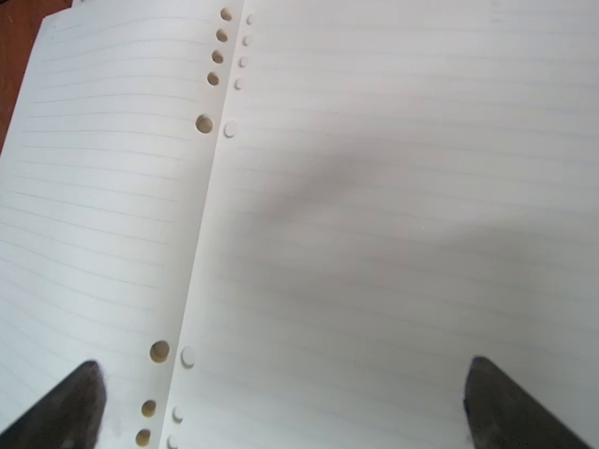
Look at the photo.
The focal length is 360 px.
How far away along the pointing direction is the lined page @ (428,224) from the gripper fingertips? Answer in centimeters.

Approximately 4.6 cm.

How far away along the pointing direction is the notebook @ (327,184) from the gripper fingertips? Answer in centimeters.

Approximately 6.4 cm.

Up or down in the image to point at the lined page @ (428,224)?

Up.

